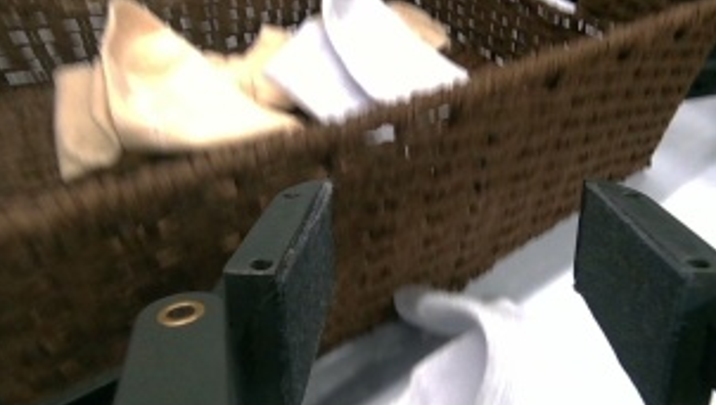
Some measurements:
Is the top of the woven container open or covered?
The top is open, and the cloth inside can be seen.

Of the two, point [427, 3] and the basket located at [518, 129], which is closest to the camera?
The basket located at [518, 129] is closest.

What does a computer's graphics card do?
It processes and produces the images that are shown on the screen.

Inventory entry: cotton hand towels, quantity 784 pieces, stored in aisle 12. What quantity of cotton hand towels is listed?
784 pieces

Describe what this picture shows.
Dark gripper fingers are in front of a brown woven basket holding tan and white cloths, with more white fabric lying outside it.

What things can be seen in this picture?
A brown woven basket, white and tan cloths, a white surface with white fabric on it, and dark gripper fingers.

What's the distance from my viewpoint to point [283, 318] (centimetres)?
Somewhere near 7.3 centimeters.

